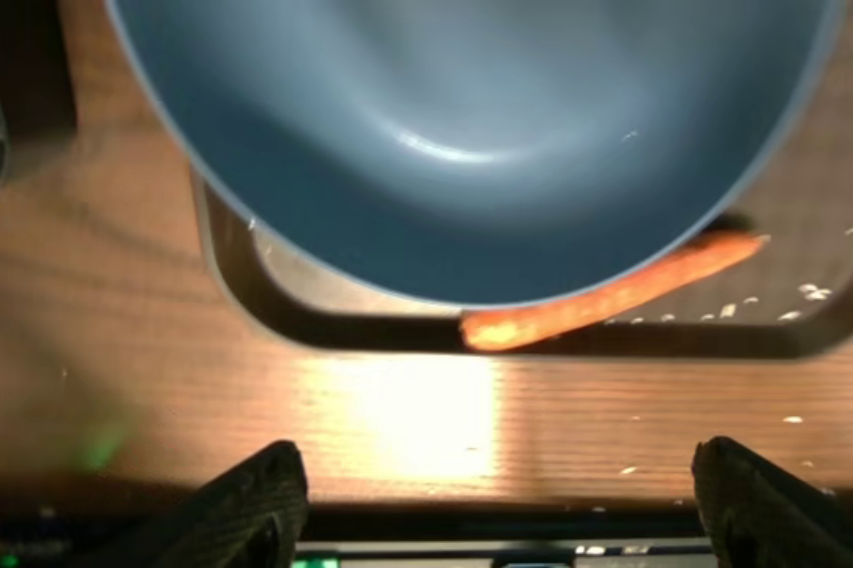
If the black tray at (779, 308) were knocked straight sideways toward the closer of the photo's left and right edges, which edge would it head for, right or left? right
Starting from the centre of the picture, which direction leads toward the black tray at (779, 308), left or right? right
